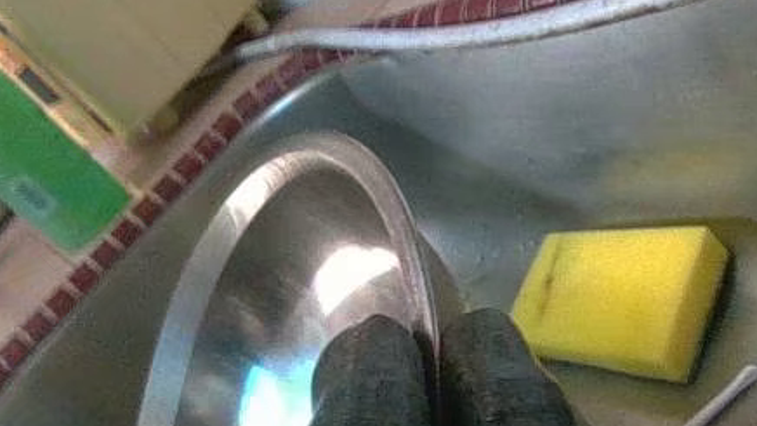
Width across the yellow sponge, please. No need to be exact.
9 cm
